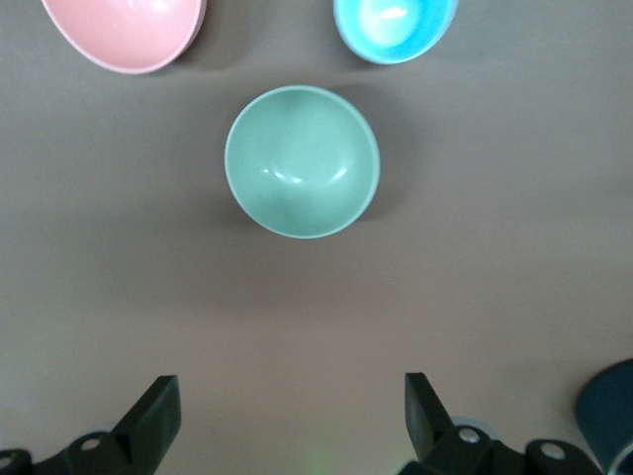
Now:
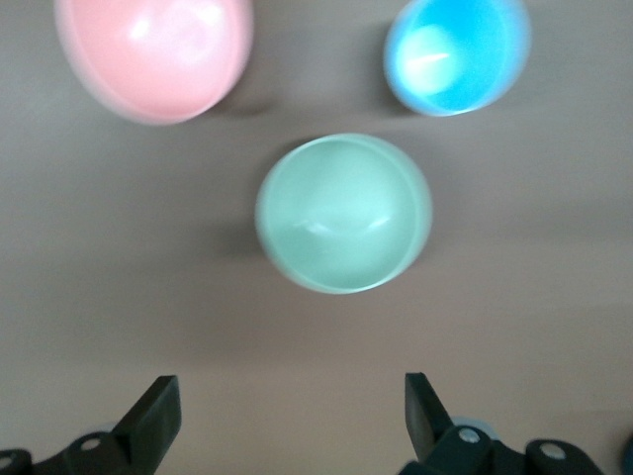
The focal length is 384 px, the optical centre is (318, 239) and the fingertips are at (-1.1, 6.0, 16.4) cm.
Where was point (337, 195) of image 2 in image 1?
[299, 145]
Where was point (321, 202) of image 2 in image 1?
[284, 152]
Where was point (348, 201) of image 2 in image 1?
[309, 151]
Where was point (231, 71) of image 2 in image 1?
[194, 23]
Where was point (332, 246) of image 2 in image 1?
[297, 195]
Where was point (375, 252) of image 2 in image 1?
[336, 199]
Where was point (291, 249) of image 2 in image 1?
[259, 198]
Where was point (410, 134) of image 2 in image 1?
[369, 86]
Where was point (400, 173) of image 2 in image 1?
[354, 122]
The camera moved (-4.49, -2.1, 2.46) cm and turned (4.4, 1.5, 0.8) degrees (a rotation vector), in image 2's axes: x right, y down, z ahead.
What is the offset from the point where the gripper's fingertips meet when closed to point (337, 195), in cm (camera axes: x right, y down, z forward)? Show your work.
In image 1: (299, 145)
Lens distortion: small
Without the rotation = (299, 145) rotated by (-4.4, -1.5, -0.8) degrees = (288, 176)
Disparity in x = 288 - 337 = -49 px
Pixels from centre = 288 - 318 = -30 px
Depth = (focal length * move right - pixels from centre * move ahead) / disparity = (384 * (-4.49) - (-30) * 2.46) / (-49) = (-1724.16 - (-73.8)) / (-49) = -1650.36 / (-49) = 33.7 cm
Right of the camera = (x - centre x) * depth / focal length = (337 - 318) * 33.7 / 384 = 1.7 cm
Down from the camera = (y - centre y) * depth / focal length = (195 - 239) * 33.7 / 384 = -3.9 cm
From the fingertips = (right, down, depth) - fingertips = (1.7, -3.9, 33.7) - (-1.1, 6.0, 16.4) = (2.8, -9.9, 17.3) cm
Between the fingers? no
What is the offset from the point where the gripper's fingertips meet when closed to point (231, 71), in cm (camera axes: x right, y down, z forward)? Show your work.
In image 1: (194, 23)
Lens distortion: small
Without the rotation = (194, 23) rotated by (-4.4, -1.5, -0.8) degrees = (185, 60)
Disparity in x = 185 - 231 = -46 px
Pixels from centre = 185 - 318 = -133 px
Depth = (focal length * move right - pixels from centre * move ahead) / disparity = (384 * (-4.49) - (-133) * 2.46) / (-46) = (-1724.16 - (-327.18)) / (-46) = -1396.98 / (-46) = 30.4 cm
Right of the camera = (x - centre x) * depth / focal length = (231 - 318) * 30.4 / 384 = -6.9 cm
Down from the camera = (y - centre y) * depth / focal length = (71 - 239) * 30.4 / 384 = -13.3 cm
From the fingertips = (right, down, depth) - fingertips = (-6.9, -13.3, 30.4) - (-1.1, 6.0, 16.4) = (-5.8, -19.3, 14.0) cm
Between the fingers? no
